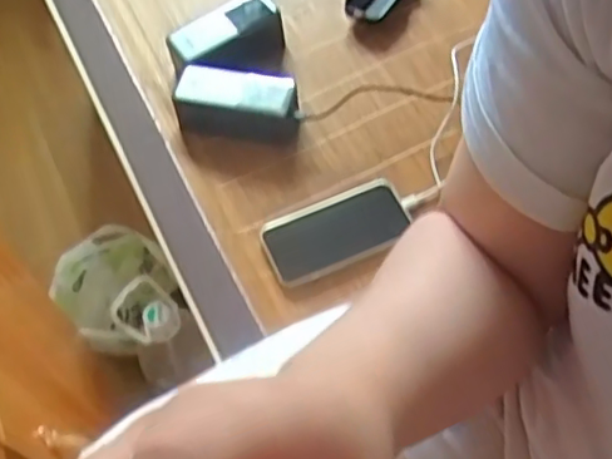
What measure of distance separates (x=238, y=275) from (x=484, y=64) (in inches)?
16.36

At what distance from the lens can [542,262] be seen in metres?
0.441

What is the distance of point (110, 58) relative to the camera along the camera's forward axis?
41.92 inches

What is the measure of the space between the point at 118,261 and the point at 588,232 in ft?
2.739

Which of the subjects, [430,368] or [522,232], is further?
[522,232]

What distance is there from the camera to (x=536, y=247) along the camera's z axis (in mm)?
439

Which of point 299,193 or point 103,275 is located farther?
point 103,275

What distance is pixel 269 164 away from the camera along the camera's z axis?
0.800 metres

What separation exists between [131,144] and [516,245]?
75.5 cm

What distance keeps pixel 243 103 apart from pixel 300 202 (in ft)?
0.418

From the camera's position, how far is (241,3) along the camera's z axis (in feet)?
2.880

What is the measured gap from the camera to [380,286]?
1.258 ft

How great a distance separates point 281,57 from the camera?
0.860 meters

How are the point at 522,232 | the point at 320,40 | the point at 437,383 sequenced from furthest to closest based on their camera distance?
the point at 320,40, the point at 522,232, the point at 437,383

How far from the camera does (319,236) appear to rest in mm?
748

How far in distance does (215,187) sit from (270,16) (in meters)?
0.229

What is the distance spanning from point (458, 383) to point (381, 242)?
1.369 feet

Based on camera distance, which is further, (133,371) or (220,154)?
(133,371)

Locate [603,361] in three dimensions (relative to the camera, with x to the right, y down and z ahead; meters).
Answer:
(0.143, 0.064, 0.356)

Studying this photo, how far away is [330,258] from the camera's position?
73.7cm

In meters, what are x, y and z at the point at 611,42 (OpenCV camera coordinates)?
(0.118, -0.072, 0.285)

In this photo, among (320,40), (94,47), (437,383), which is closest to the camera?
(437,383)

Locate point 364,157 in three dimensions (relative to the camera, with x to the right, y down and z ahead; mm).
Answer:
(62, -77, 800)
